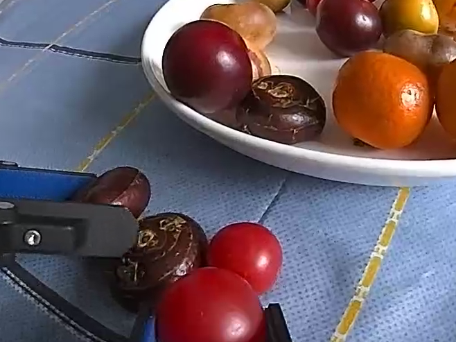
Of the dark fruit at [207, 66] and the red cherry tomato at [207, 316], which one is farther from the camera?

The dark fruit.

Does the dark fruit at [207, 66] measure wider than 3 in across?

No.

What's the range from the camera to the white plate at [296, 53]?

Roughly 25.0 cm.

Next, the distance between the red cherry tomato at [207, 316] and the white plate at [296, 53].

Roughly 19.6 cm.

